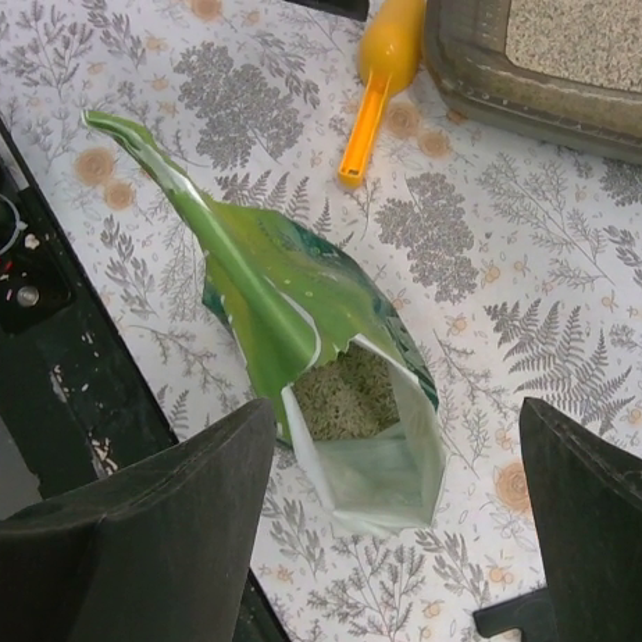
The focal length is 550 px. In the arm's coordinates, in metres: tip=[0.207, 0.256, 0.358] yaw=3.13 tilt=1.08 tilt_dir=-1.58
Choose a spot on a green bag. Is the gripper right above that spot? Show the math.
Green bag: pixel (313, 325)
Going straight down, the gripper lands at: (398, 437)
Offset right in the image: about -0.034 m
Offset up in the image: about 0.040 m
Image right, in the arm's axes = (cos(yaw), sin(yaw)) = (cos(3.13), sin(3.13)) = (-1.000, 0.012)
Image up, in the arm's axes = (-sin(yaw), cos(yaw)) = (-0.012, -1.000)
Move = offset right * image right + offset up * image up = -0.034 * (-1.000, 0.012) + 0.040 * (-0.012, -1.000) = (0.034, -0.040) m
Target = tip + move = (0.207, 0.256) + (0.034, -0.040) = (0.241, 0.216) m
Distance to move = sqrt(0.034^2 + (-0.040)^2) = 0.052 m
Lined up (within 0.02 m)? 0.052 >= 0.02, so no
